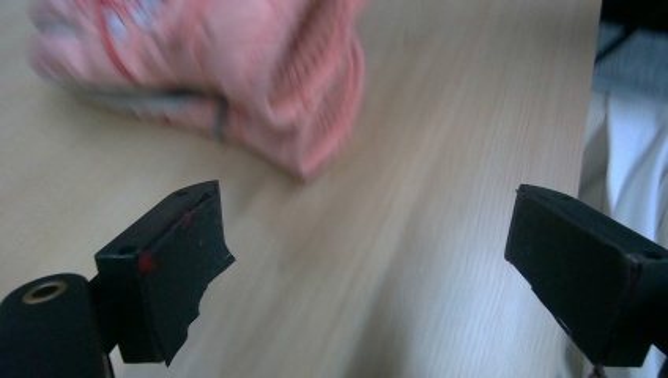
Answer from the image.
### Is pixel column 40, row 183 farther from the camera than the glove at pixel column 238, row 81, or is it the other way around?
Pixel column 40, row 183, it's more distant.

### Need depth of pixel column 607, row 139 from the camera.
It's 8.3 inches away.

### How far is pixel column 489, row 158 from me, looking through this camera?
Around 7.8 inches.

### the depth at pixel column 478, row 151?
About 7.9 inches.

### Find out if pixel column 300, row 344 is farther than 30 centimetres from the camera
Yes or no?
No

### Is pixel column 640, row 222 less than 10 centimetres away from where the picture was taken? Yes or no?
No

